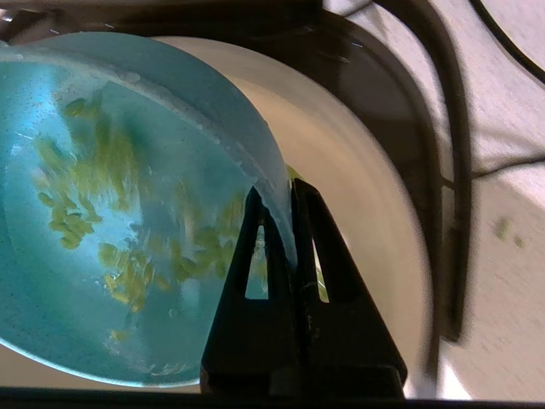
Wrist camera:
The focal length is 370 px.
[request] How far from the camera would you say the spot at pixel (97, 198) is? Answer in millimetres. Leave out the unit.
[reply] 155
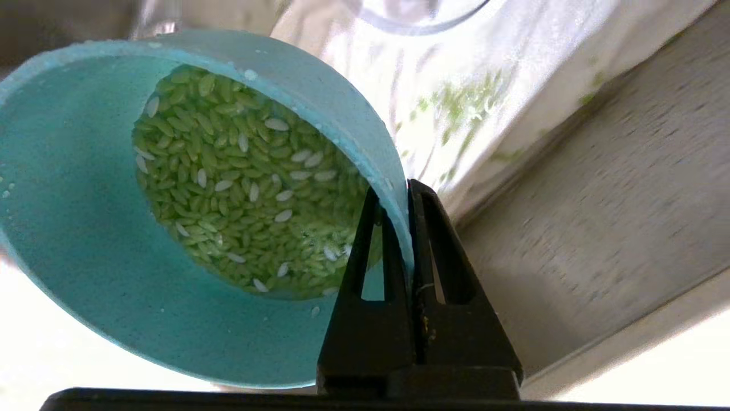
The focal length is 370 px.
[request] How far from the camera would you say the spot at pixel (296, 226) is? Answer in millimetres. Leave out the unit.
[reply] 164
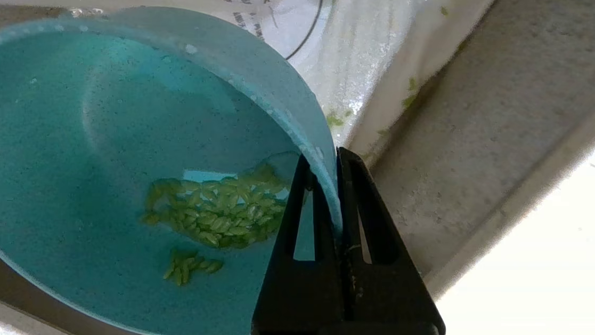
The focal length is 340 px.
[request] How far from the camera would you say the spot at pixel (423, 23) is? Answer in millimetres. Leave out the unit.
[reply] 318
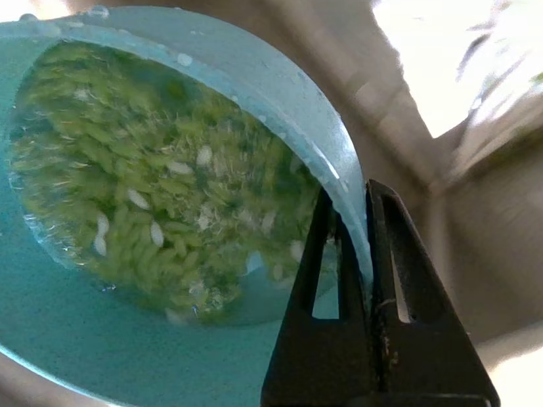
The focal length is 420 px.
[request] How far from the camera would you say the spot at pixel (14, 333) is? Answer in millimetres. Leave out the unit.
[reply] 155
